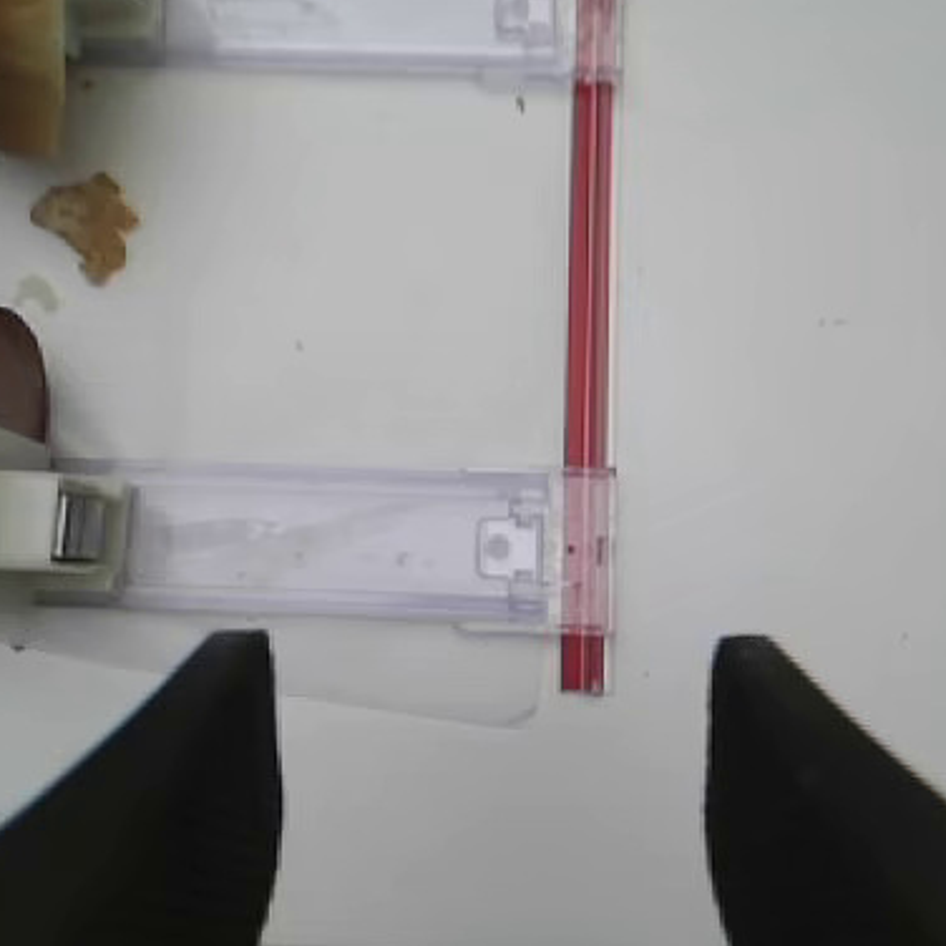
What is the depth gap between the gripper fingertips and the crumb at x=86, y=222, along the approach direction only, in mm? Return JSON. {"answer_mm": 197}
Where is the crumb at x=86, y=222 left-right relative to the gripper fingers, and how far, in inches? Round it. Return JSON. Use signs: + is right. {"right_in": -4}
